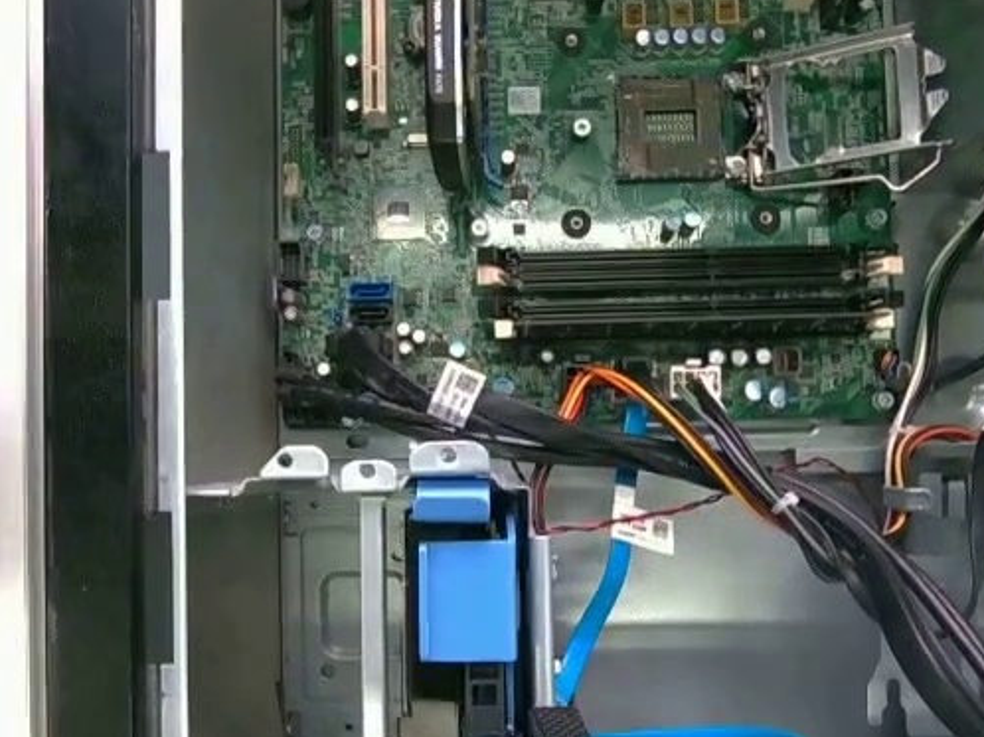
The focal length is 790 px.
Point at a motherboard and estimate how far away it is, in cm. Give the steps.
Position in the image: (631, 155)
Opposite edges: (283, 190), (888, 190)
Size in the image = 888 - 283 = 605 px
Actual size: about 23.8 cm
Depth = focal length * actual size / size in the image = 790 * 23.8 / 605 = 31.1 cm
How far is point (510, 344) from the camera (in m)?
0.31
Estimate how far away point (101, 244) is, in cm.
15.9
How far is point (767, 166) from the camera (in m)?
0.31
